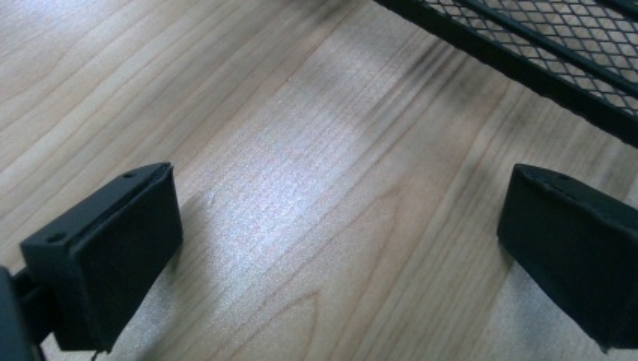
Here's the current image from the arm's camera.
Pixel [315, 35] has a depth from the camera of 157 millimeters.
From the viewpoint of this photo, pixel [545, 307] is 117 millimeters away.
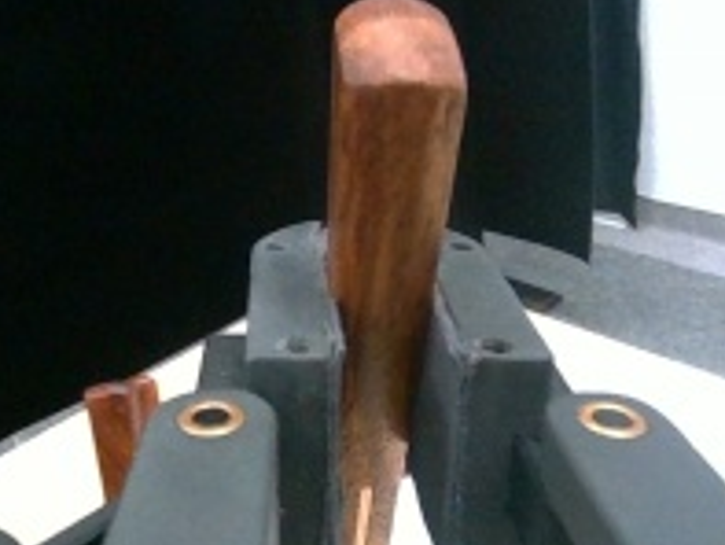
Pixel [138, 189] has a depth from the camera of 1109 millimeters.
From the viewpoint of this photo, pixel [204, 149] is 1175 millimeters away.
